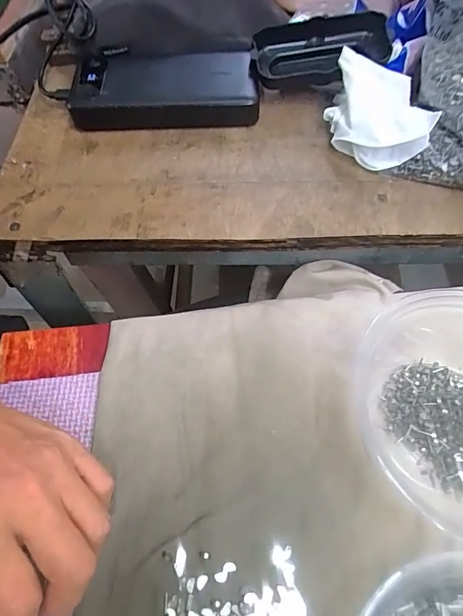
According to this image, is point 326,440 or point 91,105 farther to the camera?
point 91,105

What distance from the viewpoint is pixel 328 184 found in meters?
0.313

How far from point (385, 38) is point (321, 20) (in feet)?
0.177

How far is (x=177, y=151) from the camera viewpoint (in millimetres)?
338

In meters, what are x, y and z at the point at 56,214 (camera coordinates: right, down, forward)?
(-0.130, -0.070, 0.309)

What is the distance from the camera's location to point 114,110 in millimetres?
339

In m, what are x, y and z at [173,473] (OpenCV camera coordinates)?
(-0.034, 0.096, 0.241)

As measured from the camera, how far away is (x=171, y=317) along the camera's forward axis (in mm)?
304

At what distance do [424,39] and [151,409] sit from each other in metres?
0.329

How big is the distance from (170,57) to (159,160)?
9.9 centimetres

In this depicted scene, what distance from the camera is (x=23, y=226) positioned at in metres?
0.303

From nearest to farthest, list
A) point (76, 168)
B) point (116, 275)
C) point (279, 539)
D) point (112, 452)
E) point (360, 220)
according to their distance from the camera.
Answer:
1. point (279, 539)
2. point (112, 452)
3. point (360, 220)
4. point (76, 168)
5. point (116, 275)

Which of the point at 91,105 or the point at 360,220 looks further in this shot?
the point at 91,105

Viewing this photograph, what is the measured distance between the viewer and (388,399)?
26.3cm

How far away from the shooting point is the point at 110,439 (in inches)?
9.90

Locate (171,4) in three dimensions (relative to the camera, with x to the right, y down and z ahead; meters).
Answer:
(-0.052, -0.267, 0.364)

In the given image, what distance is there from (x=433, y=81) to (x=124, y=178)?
0.241m

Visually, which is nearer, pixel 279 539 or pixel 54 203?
pixel 279 539

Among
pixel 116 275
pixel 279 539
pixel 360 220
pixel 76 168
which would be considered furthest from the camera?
pixel 116 275

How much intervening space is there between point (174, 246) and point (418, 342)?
0.599 feet

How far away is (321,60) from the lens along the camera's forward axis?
35.5 cm

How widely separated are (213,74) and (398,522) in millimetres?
352

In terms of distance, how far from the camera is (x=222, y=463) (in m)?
0.242
